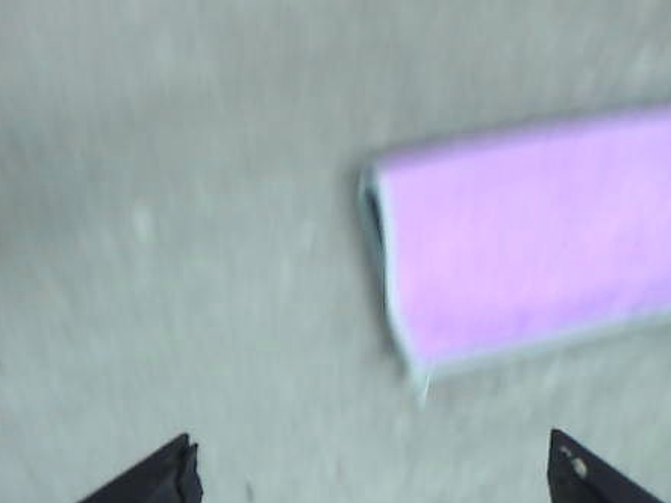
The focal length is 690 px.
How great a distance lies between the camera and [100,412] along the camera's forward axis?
31.2 centimetres

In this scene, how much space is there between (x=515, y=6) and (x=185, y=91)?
0.189m

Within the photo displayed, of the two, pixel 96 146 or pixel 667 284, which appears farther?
pixel 667 284

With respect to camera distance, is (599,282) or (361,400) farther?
(599,282)

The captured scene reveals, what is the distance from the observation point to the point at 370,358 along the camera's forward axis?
0.345m

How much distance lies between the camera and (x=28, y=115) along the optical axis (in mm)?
320

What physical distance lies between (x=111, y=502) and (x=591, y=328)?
313 millimetres

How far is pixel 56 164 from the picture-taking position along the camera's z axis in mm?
321

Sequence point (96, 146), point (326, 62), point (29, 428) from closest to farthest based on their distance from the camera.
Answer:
point (29, 428)
point (96, 146)
point (326, 62)

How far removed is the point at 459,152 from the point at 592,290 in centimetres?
10.7

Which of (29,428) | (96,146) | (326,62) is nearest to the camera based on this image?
(29,428)

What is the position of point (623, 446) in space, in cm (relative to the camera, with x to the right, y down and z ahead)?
(16.1, 10.9, 37.4)

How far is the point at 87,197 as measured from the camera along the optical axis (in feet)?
1.056

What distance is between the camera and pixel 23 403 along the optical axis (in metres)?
0.305

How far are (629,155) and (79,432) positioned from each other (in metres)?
0.317

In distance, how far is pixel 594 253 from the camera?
0.371 metres

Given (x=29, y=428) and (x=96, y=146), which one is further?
(x=96, y=146)

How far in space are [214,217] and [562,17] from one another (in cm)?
22.9

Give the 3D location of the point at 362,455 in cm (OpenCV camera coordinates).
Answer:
(1.4, 10.2, 33.8)

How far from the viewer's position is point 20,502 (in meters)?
0.300

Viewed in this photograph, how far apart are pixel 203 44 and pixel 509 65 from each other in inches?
6.47

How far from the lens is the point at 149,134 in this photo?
1.089ft

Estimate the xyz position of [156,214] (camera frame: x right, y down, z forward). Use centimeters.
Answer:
(-8.3, -1.7, 32.9)
